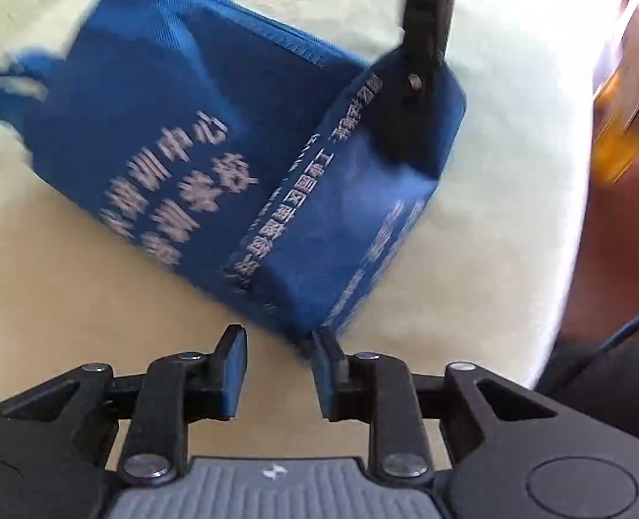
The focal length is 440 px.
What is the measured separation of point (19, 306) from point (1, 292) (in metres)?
0.024

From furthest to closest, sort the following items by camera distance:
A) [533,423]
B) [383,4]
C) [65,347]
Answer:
[383,4], [65,347], [533,423]

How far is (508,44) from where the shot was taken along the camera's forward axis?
0.934ft

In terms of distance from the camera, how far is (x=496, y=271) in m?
0.223

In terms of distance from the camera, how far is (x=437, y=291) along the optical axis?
0.223 m

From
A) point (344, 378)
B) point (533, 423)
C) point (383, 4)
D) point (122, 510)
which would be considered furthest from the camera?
point (383, 4)

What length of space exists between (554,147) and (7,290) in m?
0.375

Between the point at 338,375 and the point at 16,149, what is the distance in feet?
1.135

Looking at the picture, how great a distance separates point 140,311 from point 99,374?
149mm

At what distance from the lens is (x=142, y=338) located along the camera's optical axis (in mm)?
222

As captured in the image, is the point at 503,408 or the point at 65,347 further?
the point at 65,347

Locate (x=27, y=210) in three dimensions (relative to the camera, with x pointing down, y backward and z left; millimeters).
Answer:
(-35, -269, 212)

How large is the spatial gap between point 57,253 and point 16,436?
0.227 metres

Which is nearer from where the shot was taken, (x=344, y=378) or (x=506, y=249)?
(x=344, y=378)

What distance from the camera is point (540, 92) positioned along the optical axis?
10.43 inches

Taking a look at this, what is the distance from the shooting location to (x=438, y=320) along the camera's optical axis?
8.55 inches

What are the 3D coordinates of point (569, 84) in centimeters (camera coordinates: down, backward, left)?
(-12.6, -26.8, -18.8)

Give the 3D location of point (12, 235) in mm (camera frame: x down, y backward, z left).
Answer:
(-16, -261, 221)

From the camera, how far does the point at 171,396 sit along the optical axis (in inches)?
3.17

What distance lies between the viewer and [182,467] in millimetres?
63

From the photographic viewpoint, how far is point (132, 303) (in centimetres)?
23.1

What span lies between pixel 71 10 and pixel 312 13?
29.9 centimetres

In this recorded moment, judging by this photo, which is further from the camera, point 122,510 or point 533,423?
point 533,423
